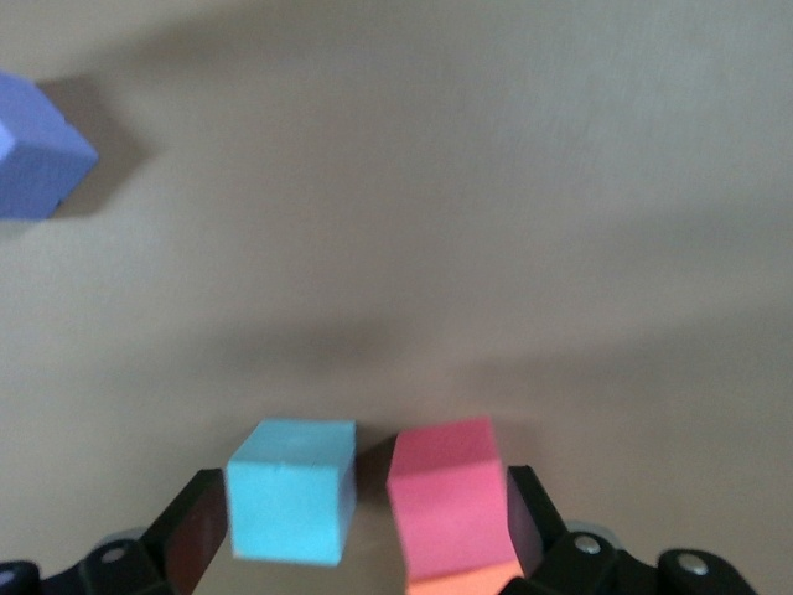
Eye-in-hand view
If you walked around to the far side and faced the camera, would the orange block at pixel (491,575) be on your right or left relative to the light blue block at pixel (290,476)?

left

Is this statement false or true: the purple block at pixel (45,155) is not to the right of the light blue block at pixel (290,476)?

true

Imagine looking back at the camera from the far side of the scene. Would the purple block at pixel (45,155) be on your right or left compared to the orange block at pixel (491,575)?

right

